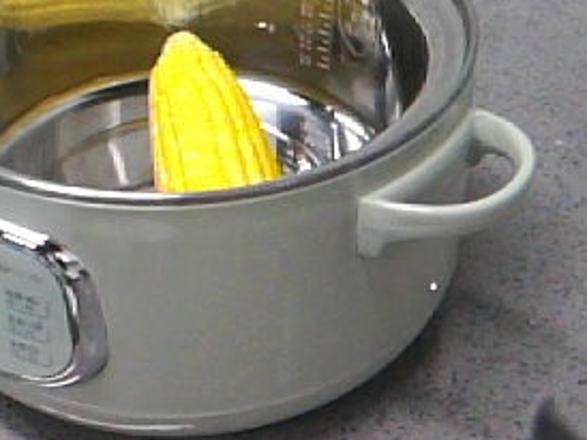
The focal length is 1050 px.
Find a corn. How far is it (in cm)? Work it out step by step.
Pixel: (208, 140)
Opposite edges: (150, 114), (250, 105)
Size in the image = √((250 − 150)² + (114 − 105)²) = 100 px
Actual size ≈ 4.4 cm
Distance = focal length × actual size / size in the image = 1050 × 4.4 / 100 = 46.2 cm
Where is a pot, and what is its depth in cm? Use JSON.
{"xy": [118, 303], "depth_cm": 35.5}
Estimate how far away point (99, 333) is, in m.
0.36
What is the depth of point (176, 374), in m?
0.38
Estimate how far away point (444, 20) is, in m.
0.42
